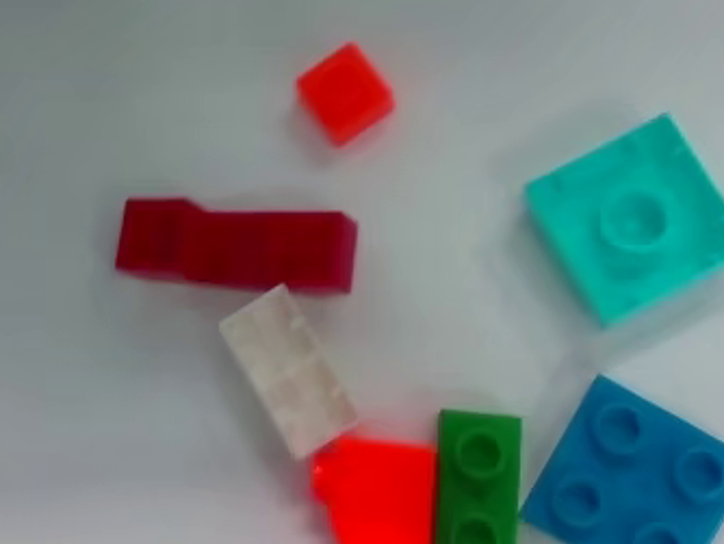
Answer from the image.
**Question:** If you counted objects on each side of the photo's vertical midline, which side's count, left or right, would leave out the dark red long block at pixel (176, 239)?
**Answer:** right

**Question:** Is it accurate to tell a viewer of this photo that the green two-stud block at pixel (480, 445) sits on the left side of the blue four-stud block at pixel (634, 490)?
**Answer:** yes

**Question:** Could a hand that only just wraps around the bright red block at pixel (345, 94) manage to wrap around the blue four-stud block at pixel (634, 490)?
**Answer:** no

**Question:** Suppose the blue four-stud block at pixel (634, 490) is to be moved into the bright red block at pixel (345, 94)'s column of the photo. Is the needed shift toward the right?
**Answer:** no

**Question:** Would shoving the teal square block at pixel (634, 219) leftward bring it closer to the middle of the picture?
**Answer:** yes

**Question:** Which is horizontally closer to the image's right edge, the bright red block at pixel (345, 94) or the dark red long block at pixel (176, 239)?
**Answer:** the bright red block

